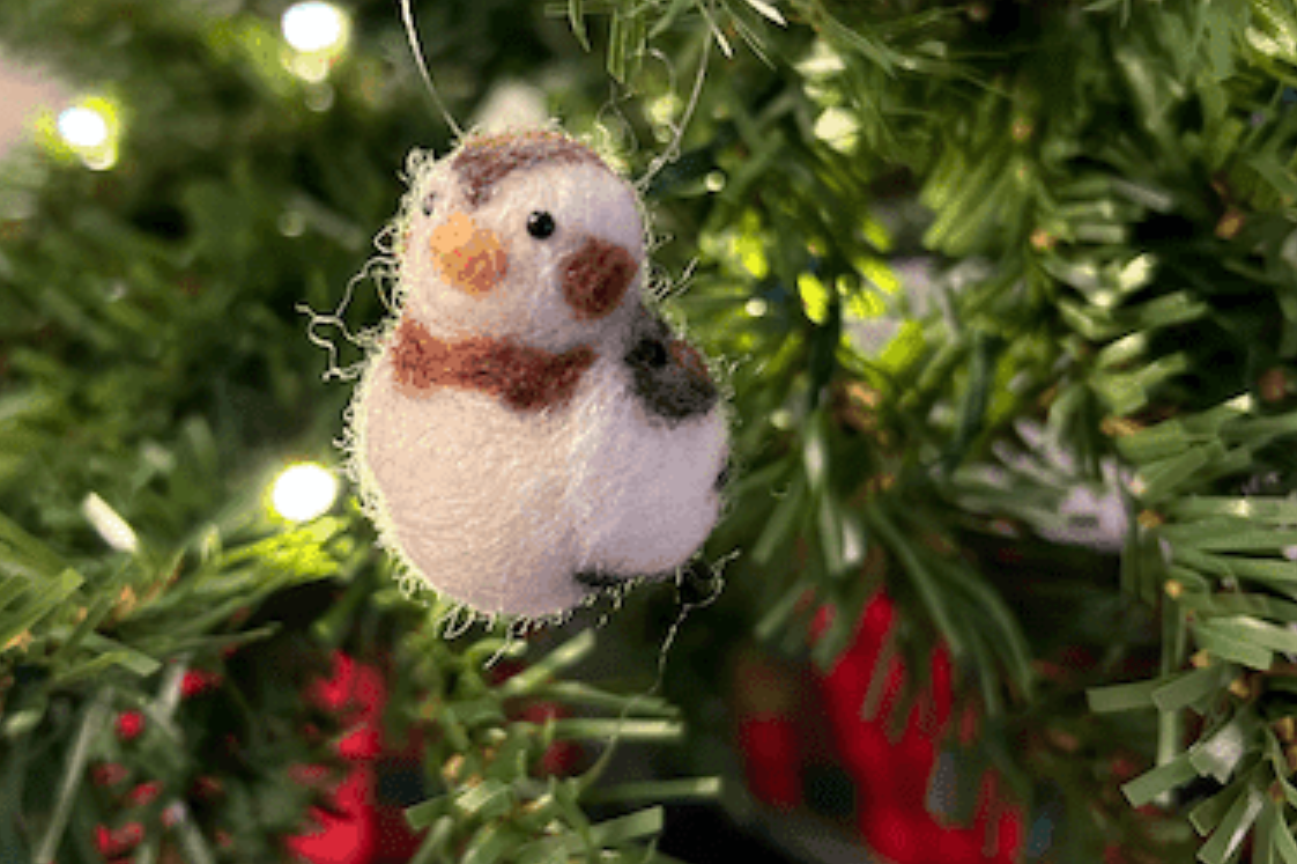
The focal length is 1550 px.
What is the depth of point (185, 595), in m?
0.179
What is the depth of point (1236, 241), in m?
0.186
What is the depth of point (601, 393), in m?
0.157
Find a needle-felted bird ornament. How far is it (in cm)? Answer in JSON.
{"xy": [532, 390], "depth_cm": 15.6}
